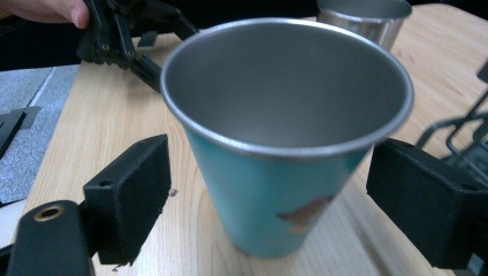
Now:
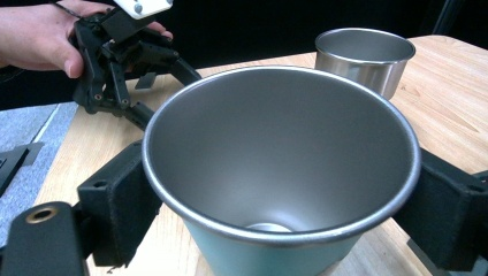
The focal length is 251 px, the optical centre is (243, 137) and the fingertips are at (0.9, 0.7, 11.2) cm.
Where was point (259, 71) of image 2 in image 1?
[267, 24]
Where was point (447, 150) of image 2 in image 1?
[432, 110]
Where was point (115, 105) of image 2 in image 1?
[121, 57]
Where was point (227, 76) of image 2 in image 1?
[237, 27]
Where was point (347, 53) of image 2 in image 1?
[347, 10]
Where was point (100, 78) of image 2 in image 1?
[106, 29]
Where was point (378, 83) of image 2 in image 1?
[375, 40]
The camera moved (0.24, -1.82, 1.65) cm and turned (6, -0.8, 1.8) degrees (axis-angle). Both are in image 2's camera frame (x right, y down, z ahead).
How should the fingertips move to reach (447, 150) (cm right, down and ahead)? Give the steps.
Match in image 1: (432, 110)
Lens distortion: small
With the camera's turn undone = (432, 110) rotated by (-6, 0.8, -1.8) degrees = (436, 130)
Disparity in y = 130 − 150 = -20 px
Pixels from centre = 130 − 137 = -7 px
Depth = (focal length × move down − pixels from centre × move ahead) / disparity = (251 × (-1.82) − (-7) × 1.65) / (-20) = (-456.82 − (-11.55)) / (-20) = -445.27 / (-20) = 22.3 cm
Right of the camera ≈ 18.3 cm
Down from the camera ≈ 1.1 cm
Offset = (right, down, depth) − fingertips = (18.3, 1.1, 22.3) − (0.9, 0.7, 11.2) = (17.4, 0.4, 11.1) cm
Is that point where the fingertips would close? no
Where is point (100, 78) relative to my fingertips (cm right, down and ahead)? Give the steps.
Match in image 1: (106, 29)
Lens distortion: small, but there's too little parallax to triangulate reliably
Depth ≈ 21.8 cm
Right of the camera = (x − centre x) × depth / focal length = (100 − 243) × 21.8 / 251 = -12.4 cm
Down from the camera = (y − centre y) × depth / focal length = (78 − 137) × 21.8 / 251 = -5.1 cm
Offset = (right, down, depth) − fingertips = (-12.4, -5.1, 21.8) − (0.9, 0.7, 11.2) = (-13.3, -5.8, 10.6) cm
Is that point where the fingertips would close? no
